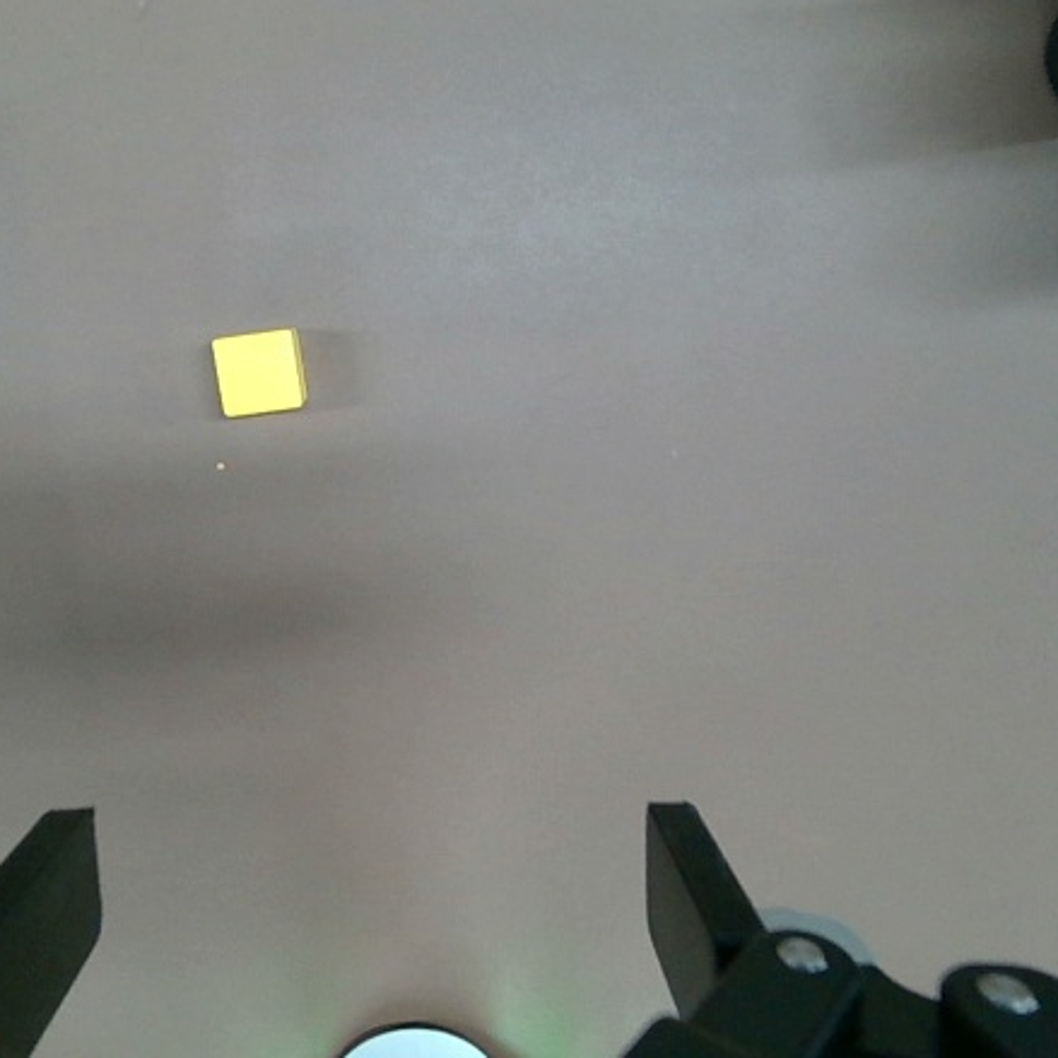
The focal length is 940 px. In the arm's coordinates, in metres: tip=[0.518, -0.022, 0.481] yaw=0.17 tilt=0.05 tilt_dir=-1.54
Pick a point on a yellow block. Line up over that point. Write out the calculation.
Yellow block: at (261, 372)
Spot straight below the gripper: (416, 454)
Error right in the image ≈ -0.095 m
Error up in the image ≈ 0.059 m
Image right, in the arm's axes = (cos(yaw), sin(yaw)) = (cos(0.17), sin(0.17)) = (0.986, 0.169)
Image up, in the arm's axes = (-sin(yaw), cos(yaw)) = (-0.169, 0.986)
Move = error right * image right + error up * image up = -0.095 * (0.986, 0.169) + 0.059 * (-0.169, 0.986) = (-0.104, 0.042) m
New position = tip + move = (0.518, -0.022) + (-0.104, 0.042) = (0.414, 0.020) m
Length of the move = sqrt((-0.104)^2 + 0.042^2) = 0.112 m
Lined up already (within 0.02 m)? 0.112 >= 0.02, so no
